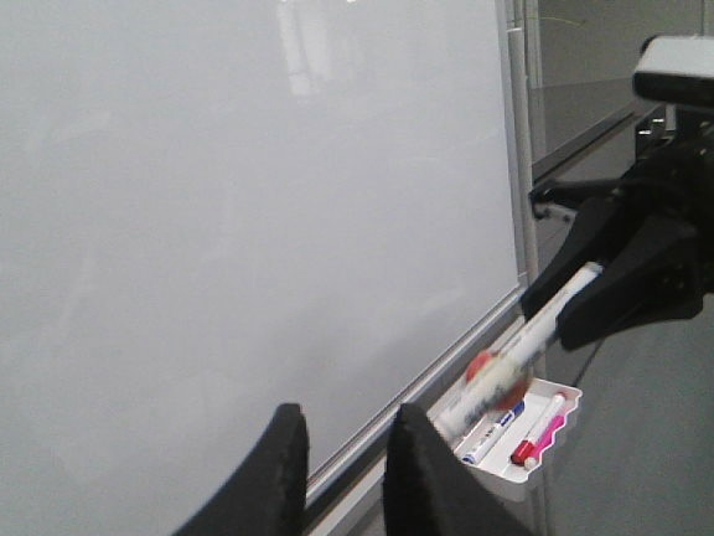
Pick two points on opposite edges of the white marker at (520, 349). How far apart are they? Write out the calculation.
Actual size: about 1.3 cm
Edges: (510, 340), (532, 361)
Size in the image = sqrt((532 - 510)^2 + (361 - 340)^2) = 30 px
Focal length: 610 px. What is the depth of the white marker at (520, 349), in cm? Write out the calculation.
Depth = focal length * actual size / size in the image = 610 * 1.3 / 30 = 26.4 cm
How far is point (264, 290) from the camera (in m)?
0.415
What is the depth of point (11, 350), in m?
0.288
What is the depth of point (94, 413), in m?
0.322
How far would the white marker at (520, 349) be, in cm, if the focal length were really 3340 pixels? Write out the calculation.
Depth = focal length * actual size / size in the image = 3340 * 1.3 / 30 = 144.7 cm
